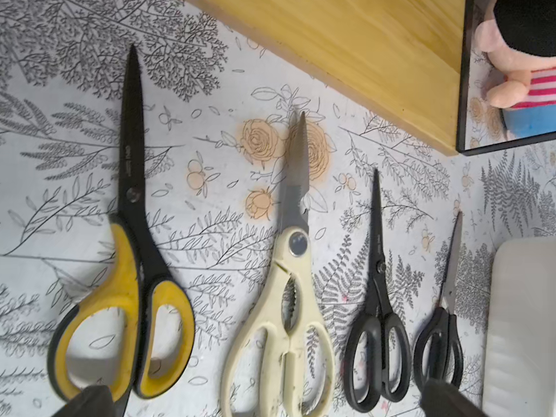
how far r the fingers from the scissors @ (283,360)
Estimated at 13.3 centimeters.
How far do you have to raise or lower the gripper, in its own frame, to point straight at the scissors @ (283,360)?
It's 9.5 centimeters down in the gripper's frame.
